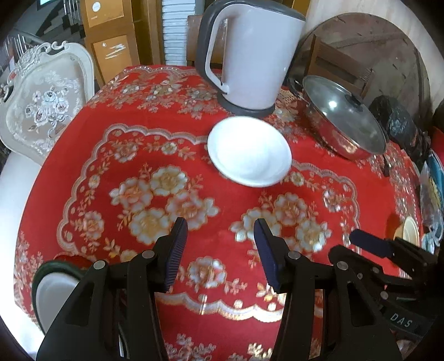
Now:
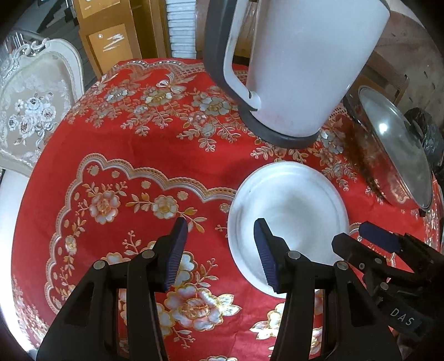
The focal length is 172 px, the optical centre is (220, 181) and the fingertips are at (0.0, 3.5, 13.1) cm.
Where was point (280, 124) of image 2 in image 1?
[243, 102]
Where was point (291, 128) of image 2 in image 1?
[250, 104]
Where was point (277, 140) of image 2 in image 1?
[241, 113]
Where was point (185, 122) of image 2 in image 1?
[182, 104]
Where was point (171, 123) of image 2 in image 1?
[173, 105]
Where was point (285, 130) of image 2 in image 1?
[246, 106]
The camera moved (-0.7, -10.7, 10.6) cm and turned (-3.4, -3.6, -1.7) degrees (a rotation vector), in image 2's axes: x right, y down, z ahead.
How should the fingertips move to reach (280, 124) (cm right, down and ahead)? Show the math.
In image 1: (243, 102)
Lens distortion: too large to triangulate
Estimated depth ≈ 20.0 cm
Right of the camera ≈ 7.7 cm
Down from the camera ≈ -7.2 cm
From the fingertips = (right, down, depth) - fingertips = (7.7, -7.2, 20.0) - (0.0, 3.5, 13.1) = (7.7, -10.7, 6.9) cm
Would closing now pinch that exact spot? no
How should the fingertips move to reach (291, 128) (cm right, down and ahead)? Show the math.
In image 1: (250, 104)
Lens distortion: too large to triangulate
Estimated depth ≈ 19.9 cm
Right of the camera ≈ 9.2 cm
Down from the camera ≈ -6.8 cm
From the fingertips = (right, down, depth) - fingertips = (9.2, -6.8, 19.9) - (0.0, 3.5, 13.1) = (9.2, -10.3, 6.8) cm
Would closing now pinch that exact spot? no
